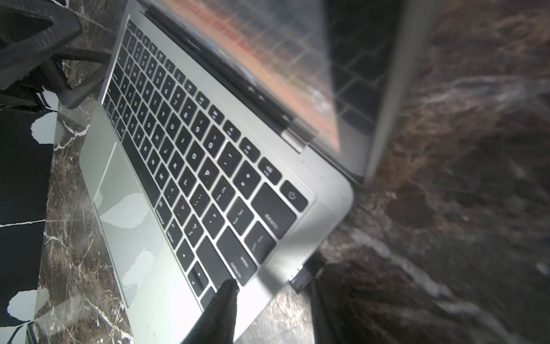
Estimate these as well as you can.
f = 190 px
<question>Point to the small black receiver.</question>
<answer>(302,277)</answer>
